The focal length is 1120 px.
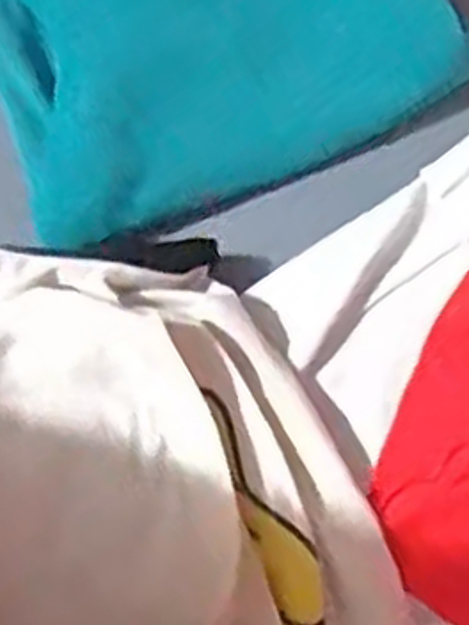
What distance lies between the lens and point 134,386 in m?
0.435

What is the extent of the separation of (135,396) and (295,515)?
75mm

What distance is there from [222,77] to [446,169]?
0.367 ft

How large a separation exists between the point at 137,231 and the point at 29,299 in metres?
0.076

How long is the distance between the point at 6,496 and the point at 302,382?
129mm

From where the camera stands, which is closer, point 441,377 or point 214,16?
point 441,377

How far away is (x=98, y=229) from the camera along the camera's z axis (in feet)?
1.655

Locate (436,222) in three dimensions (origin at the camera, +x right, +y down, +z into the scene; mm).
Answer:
(89, -40, 499)

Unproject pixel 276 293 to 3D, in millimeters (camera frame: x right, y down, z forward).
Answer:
(18, -9, 492)

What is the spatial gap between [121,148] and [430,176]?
0.465ft

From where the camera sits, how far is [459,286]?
1.565 ft

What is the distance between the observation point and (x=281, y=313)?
1.592 feet

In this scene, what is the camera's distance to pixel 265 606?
1.364ft

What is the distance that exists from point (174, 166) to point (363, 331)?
0.372 feet

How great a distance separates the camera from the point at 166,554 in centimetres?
42.4

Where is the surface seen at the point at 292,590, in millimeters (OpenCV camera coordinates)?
(21, 99, 416)

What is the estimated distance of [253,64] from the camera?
51.9 centimetres

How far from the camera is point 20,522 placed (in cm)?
42.2

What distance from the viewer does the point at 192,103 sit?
1.687 feet
